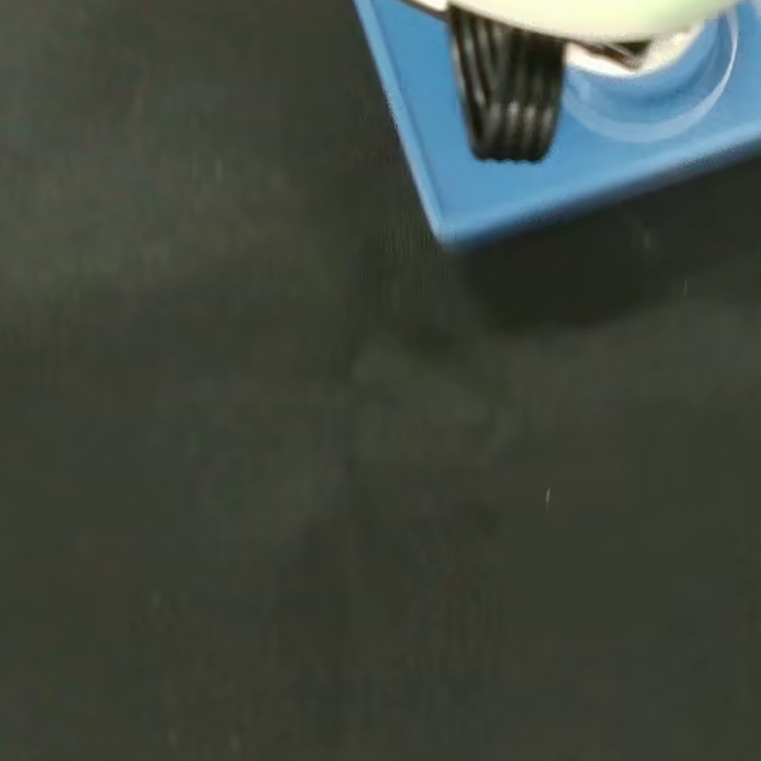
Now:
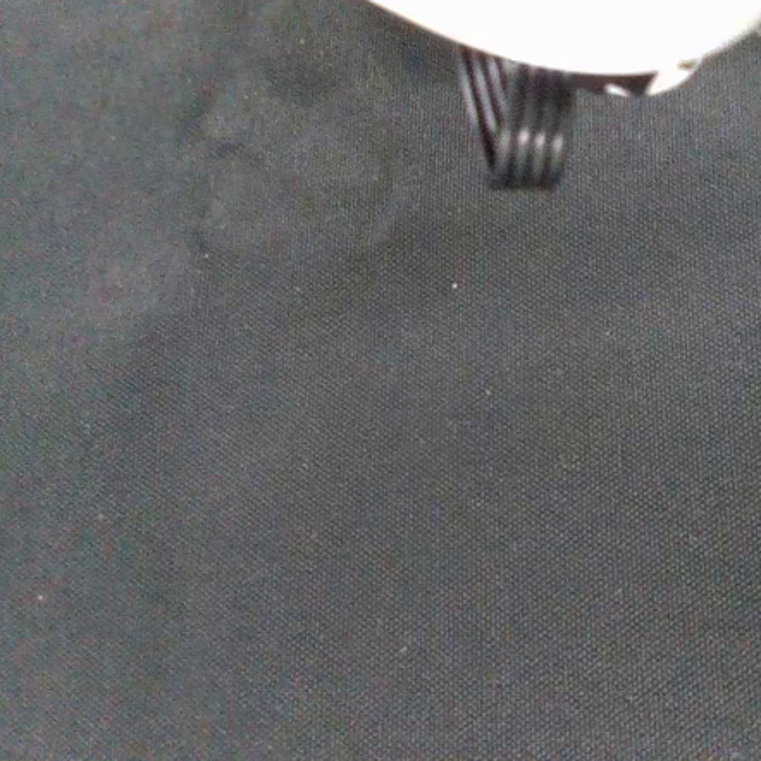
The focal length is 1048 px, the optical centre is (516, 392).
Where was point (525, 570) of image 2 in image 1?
[614, 725]
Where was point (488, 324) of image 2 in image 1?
[575, 528]
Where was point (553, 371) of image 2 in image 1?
[628, 565]
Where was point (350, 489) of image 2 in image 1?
[475, 661]
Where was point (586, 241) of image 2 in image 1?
[648, 463]
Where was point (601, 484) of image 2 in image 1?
[669, 655]
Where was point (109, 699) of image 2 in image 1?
out of view
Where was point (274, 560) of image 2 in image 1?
[418, 718]
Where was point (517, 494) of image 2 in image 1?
[604, 664]
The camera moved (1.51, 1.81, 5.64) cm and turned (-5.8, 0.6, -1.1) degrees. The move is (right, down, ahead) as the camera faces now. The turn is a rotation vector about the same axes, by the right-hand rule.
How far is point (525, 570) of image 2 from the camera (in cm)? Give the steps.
In image 1: (614, 725)
Lens distortion: small
With the camera's turn undone = (614, 725) rotated by (5.8, -0.6, 1.1) degrees = (595, 613)
Shift in x = 595 − 525 = 70 px
Pixels from centre = 595 − 516 = 79 px
Depth = (focal length × move right − pixels from centre × move ahead) ÷ shift = (1048 × 1.51 − 79 × 5.64) ÷ 70 = (1582.48 − 445.56) ÷ 70 = 1136.92 ÷ 70 = 16.2 cm
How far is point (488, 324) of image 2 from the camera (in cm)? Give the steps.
In image 1: (575, 528)
Lens distortion: small
With the camera's turn undone = (575, 528) rotated by (5.8, -0.6, 1.1) degrees = (562, 422)
Shift in y = 422 − 324 = 98 px
Pixels from centre = 422 − 392 = 30 px
Depth = (focal length × move down − pixels from centre × move ahead) ÷ shift = (1048 × 1.81 − 30 × 5.64) ÷ 98 = (1896.88 − 169.2) ÷ 98 = 1727.68 ÷ 98 = 17.6 cm
